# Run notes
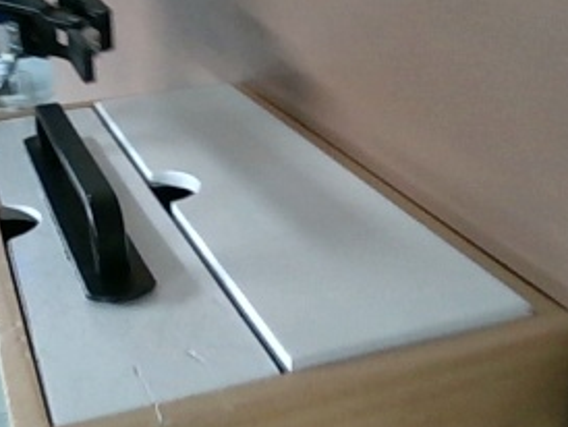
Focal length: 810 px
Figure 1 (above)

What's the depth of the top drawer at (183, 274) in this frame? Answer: approximately 0.330 metres
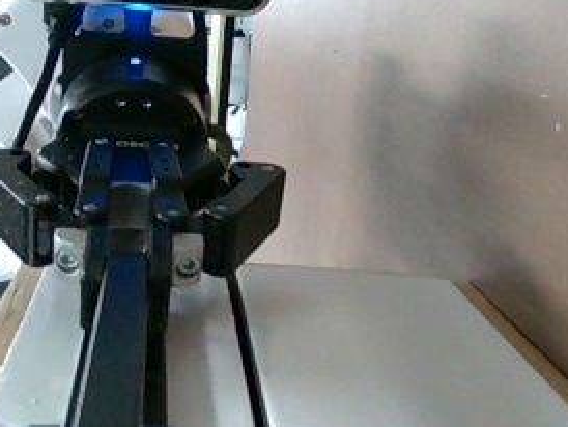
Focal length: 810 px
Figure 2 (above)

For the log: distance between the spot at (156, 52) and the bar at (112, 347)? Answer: approximately 0.183 metres
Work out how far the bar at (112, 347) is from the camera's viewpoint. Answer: approximately 0.186 metres
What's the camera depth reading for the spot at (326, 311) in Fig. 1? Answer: approximately 0.303 metres
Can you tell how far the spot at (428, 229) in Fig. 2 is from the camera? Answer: approximately 0.461 metres
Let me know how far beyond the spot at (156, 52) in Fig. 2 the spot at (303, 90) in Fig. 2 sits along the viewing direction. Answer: approximately 0.524 metres
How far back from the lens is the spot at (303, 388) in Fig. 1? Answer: approximately 0.270 metres
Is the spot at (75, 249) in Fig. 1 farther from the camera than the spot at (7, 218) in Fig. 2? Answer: yes
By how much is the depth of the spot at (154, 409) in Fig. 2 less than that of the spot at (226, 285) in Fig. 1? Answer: 0.114 metres
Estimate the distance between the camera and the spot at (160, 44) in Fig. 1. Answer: approximately 0.770 metres
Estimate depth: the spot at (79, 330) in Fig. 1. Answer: approximately 0.292 metres
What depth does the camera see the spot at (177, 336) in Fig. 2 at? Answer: approximately 0.274 metres
